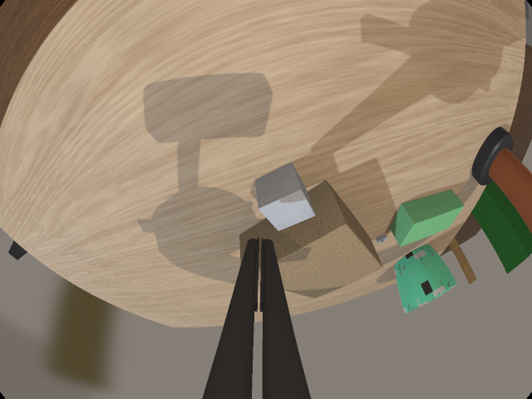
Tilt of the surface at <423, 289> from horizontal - 86 degrees
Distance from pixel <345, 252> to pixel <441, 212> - 14.4 cm
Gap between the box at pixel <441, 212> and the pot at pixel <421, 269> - 10.6 cm
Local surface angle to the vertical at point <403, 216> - 0 degrees
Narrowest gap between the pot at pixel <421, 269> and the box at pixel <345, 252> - 15.6 cm
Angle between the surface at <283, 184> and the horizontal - 90 degrees
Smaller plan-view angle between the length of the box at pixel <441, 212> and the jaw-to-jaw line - 11 degrees
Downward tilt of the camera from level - 44 degrees
